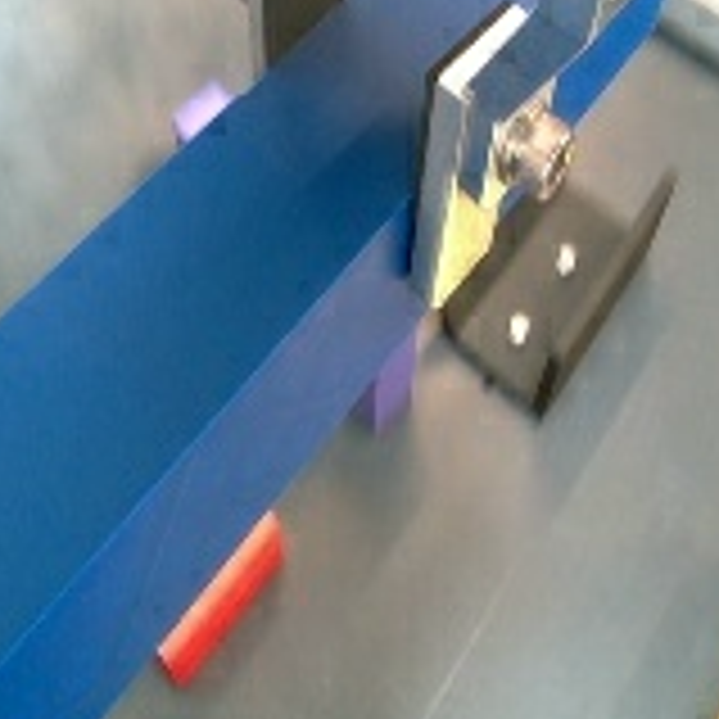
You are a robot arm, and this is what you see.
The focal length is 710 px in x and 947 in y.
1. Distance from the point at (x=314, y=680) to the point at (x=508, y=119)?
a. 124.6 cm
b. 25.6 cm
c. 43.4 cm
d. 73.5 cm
b
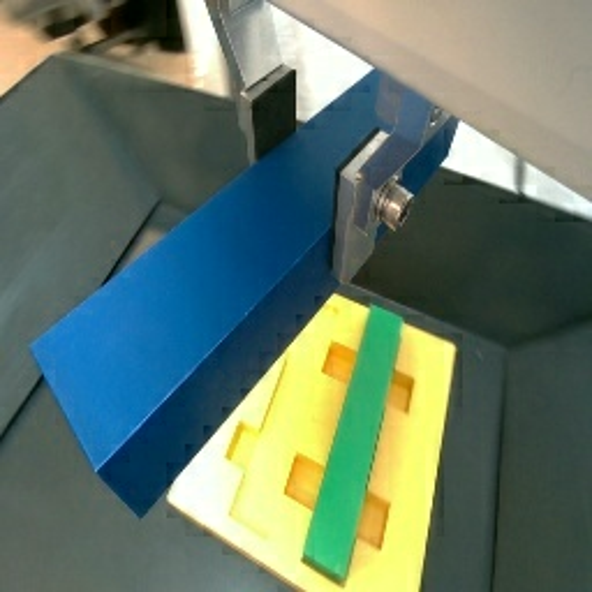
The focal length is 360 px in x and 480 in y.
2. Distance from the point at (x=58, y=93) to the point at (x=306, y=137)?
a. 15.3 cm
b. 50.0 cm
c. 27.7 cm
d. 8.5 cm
b
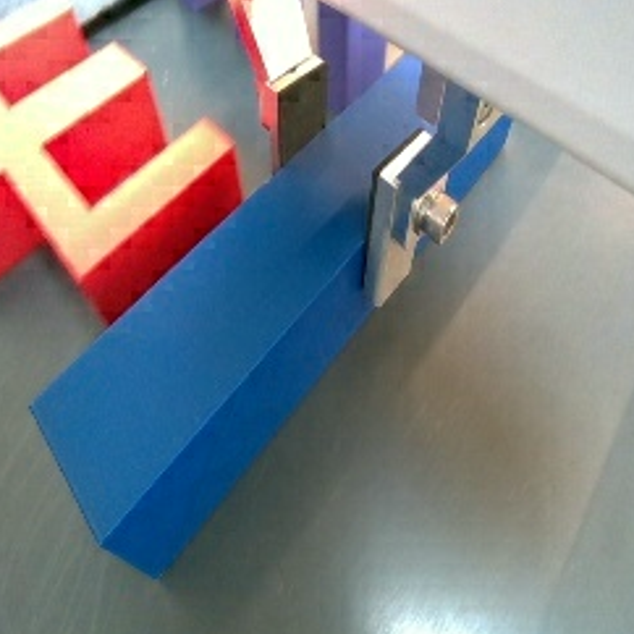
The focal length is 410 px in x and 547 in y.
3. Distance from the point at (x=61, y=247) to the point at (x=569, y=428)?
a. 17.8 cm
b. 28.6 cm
a
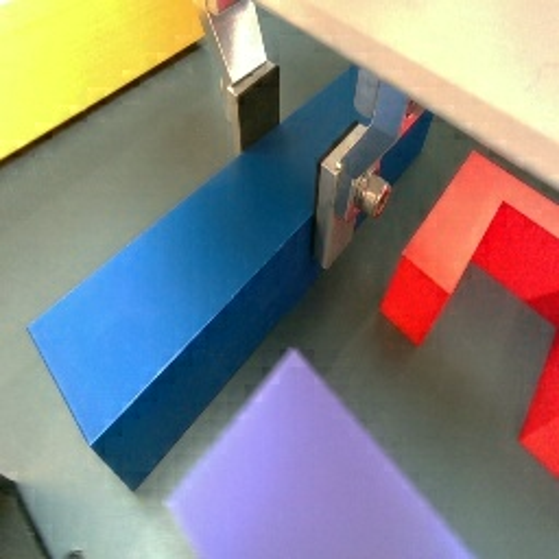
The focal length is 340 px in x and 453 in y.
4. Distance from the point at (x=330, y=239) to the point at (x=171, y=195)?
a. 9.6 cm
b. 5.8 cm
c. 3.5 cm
a
